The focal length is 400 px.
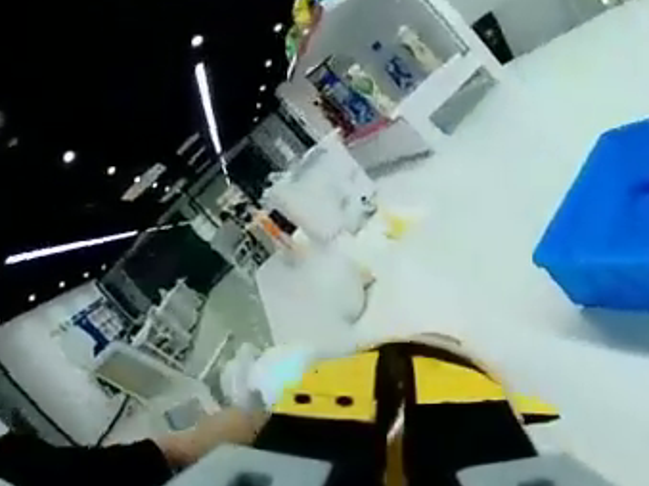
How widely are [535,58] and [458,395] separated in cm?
126.3

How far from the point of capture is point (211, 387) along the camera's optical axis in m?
1.47

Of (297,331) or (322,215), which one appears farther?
(322,215)

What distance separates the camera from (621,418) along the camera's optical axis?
7.82 inches

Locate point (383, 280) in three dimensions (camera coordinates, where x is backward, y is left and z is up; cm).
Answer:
(-69.9, -10.2, -6.6)

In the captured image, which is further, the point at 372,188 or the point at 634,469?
the point at 372,188

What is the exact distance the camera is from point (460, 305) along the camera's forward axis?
46.3cm

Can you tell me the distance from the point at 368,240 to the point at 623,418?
0.77 meters

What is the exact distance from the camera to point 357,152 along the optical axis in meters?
1.51

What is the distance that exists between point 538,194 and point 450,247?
0.16 metres

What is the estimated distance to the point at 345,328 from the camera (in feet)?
2.19

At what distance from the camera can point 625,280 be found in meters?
0.22

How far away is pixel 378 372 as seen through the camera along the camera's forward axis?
0.331 feet

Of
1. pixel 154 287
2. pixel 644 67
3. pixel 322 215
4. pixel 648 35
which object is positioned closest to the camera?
pixel 644 67

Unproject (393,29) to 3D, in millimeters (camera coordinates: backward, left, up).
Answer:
(-1235, -223, 732)

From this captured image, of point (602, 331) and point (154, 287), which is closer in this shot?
point (602, 331)

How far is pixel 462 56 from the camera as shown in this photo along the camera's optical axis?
1.08 meters

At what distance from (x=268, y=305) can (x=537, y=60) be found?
1.10 m

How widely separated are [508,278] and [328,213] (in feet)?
2.68

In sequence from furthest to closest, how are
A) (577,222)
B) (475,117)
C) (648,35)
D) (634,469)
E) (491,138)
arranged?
(475,117) > (491,138) > (648,35) > (577,222) > (634,469)

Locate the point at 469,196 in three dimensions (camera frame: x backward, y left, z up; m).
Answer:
(-0.677, -0.256, 0.079)

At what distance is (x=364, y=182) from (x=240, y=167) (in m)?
5.64

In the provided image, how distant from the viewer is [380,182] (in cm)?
133.1
